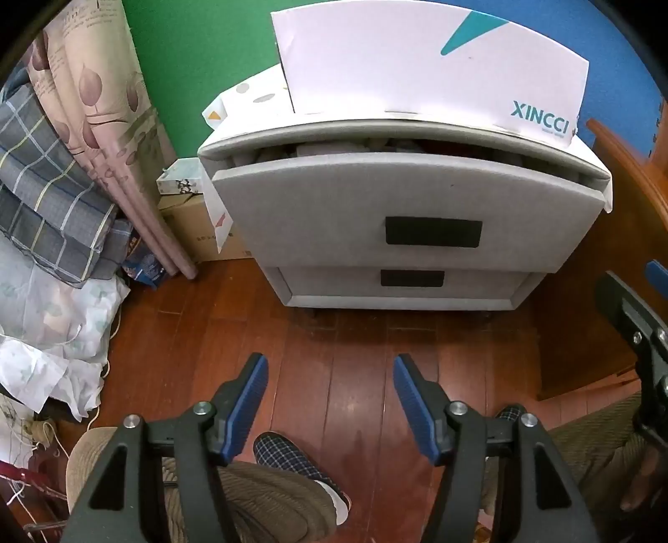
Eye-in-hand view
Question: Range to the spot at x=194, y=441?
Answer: Roughly 5.3 cm

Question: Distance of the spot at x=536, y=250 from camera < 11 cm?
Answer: No

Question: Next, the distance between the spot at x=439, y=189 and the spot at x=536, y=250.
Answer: Roughly 18.3 cm

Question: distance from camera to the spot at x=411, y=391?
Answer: Roughly 8.1 cm

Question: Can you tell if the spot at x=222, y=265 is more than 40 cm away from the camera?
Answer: Yes

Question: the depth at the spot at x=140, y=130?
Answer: Roughly 37.4 cm

